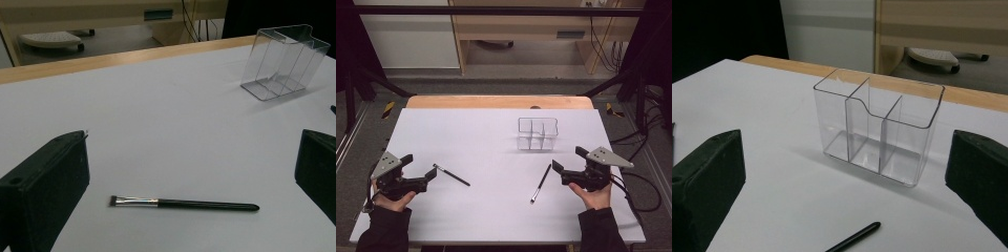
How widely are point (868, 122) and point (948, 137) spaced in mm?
147

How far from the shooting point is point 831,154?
1.029 ft

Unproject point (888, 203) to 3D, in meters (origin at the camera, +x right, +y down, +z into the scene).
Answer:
(0.051, 0.083, 0.254)

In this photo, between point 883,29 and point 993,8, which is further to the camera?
point 883,29

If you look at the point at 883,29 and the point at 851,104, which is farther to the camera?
the point at 883,29

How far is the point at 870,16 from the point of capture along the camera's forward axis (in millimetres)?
1404

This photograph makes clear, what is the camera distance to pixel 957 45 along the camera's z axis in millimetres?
1317

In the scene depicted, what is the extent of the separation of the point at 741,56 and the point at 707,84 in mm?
1154

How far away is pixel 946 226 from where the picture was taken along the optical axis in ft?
0.754

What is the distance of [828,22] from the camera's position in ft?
5.028

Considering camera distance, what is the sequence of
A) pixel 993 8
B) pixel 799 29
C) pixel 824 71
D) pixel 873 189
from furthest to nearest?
pixel 799 29 > pixel 993 8 > pixel 824 71 > pixel 873 189

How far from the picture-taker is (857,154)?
0.285 metres

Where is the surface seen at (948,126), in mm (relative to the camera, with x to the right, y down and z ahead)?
(157, 0, 351)

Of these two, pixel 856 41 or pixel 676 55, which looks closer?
pixel 676 55

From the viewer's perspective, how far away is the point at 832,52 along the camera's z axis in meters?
1.646

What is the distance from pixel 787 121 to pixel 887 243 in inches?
9.55

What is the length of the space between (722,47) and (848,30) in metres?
0.806

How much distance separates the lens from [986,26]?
1204 millimetres

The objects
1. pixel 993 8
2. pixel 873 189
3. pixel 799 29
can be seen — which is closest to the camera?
pixel 873 189

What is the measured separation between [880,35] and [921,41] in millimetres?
246

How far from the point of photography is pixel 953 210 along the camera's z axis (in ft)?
0.796

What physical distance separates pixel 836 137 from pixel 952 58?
68.70 inches

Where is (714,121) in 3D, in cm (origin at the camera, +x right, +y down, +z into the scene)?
(-22.4, -0.8, 40.1)
